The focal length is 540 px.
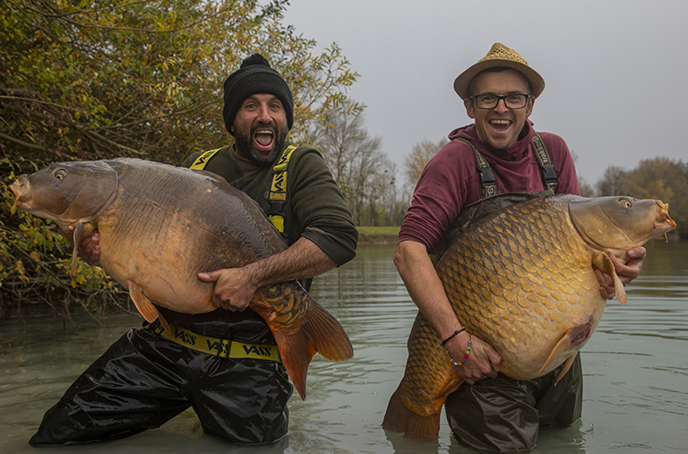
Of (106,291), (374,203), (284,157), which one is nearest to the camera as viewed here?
(284,157)

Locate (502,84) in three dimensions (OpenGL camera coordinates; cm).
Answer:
(86, 77, -291)

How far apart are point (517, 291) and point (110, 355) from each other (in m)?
2.09

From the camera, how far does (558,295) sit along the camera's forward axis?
2387 mm

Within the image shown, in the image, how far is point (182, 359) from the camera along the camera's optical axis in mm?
2770

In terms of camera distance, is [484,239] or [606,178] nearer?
[484,239]

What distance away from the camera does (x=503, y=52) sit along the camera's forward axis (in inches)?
115

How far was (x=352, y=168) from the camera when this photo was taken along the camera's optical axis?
136ft

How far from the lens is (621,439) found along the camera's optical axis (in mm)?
2811

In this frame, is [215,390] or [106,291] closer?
[215,390]

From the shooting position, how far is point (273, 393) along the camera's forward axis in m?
2.77

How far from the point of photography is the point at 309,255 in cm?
267

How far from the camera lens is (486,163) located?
290 cm

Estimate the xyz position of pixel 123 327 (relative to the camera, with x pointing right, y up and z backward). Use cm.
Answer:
(-260, -118, -630)

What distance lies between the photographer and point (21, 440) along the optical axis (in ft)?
9.01

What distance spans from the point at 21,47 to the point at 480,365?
541cm

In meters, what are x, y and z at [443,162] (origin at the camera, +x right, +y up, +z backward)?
(0.54, 0.35, -2.87)

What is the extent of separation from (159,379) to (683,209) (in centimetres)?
4516

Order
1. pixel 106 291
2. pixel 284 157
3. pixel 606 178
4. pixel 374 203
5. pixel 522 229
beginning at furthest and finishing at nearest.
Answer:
1. pixel 606 178
2. pixel 374 203
3. pixel 106 291
4. pixel 284 157
5. pixel 522 229

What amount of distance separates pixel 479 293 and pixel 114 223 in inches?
66.6

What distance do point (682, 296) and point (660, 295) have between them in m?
0.29

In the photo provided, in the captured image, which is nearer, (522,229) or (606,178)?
(522,229)

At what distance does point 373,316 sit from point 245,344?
169 inches
